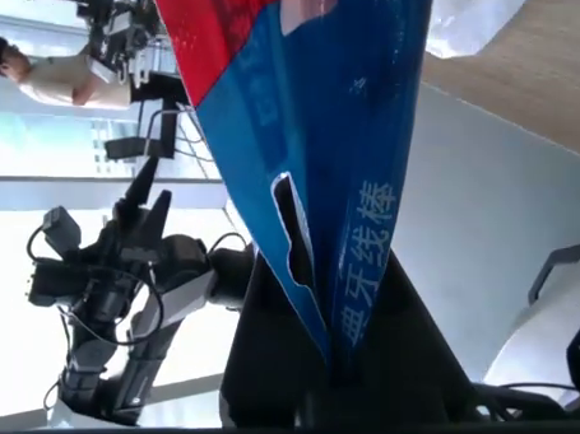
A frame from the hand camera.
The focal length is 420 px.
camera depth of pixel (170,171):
3.2 meters
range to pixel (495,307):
1.3 meters
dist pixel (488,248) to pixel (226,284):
1.0 meters
